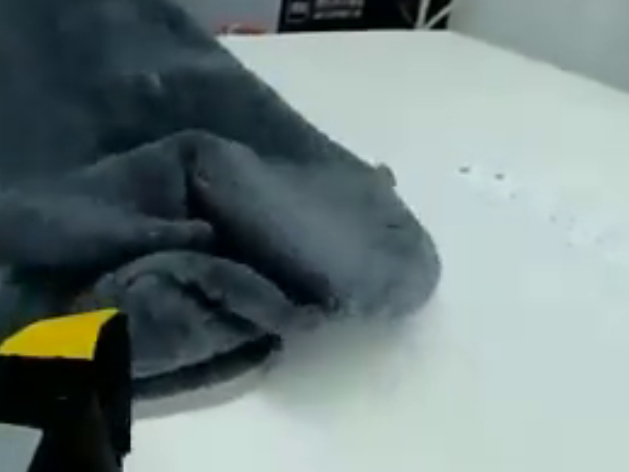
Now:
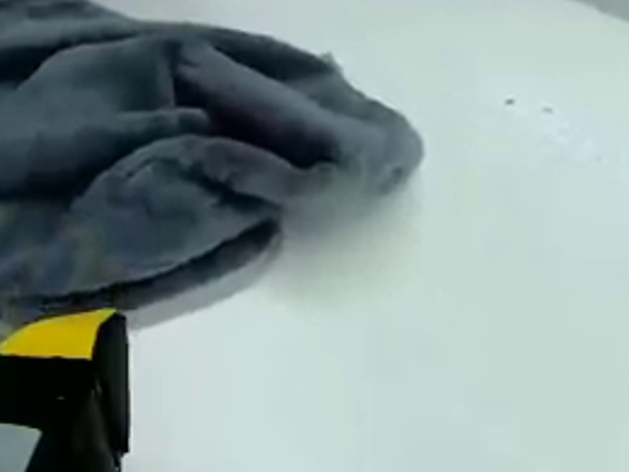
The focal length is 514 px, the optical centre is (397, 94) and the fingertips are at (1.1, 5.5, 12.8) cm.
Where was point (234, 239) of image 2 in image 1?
[226, 354]
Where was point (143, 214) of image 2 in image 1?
[142, 319]
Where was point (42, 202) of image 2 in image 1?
[47, 289]
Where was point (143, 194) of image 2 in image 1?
[143, 301]
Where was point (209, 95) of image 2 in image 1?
[220, 210]
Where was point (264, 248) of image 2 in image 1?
[261, 361]
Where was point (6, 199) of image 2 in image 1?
[11, 280]
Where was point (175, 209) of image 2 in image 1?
[172, 319]
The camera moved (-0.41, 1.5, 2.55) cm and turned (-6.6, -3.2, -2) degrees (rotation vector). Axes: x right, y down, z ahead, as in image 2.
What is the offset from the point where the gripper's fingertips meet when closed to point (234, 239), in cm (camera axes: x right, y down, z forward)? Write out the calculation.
Match in image 1: (226, 354)
Lens distortion: too large to triangulate
Depth by eye ≈ 22.3 cm
Right of the camera ≈ -7.5 cm
Down from the camera ≈ 6.7 cm
From the fingertips = (right, down, depth) - fingertips = (-7.5, 6.7, 22.3) - (1.1, 5.5, 12.8) = (-8.6, 1.2, 9.5) cm
Would closing now pinch that exact spot? no
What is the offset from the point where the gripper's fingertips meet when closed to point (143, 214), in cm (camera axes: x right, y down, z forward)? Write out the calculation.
Match in image 1: (142, 319)
Lens distortion: too large to triangulate
Depth by eye ≈ 18.7 cm
Right of the camera ≈ -10.3 cm
Down from the camera ≈ 4.9 cm
From the fingertips = (right, down, depth) - fingertips = (-10.3, 4.9, 18.7) - (1.1, 5.5, 12.8) = (-11.4, -0.6, 5.9) cm
Would closing now pinch that exact spot? no
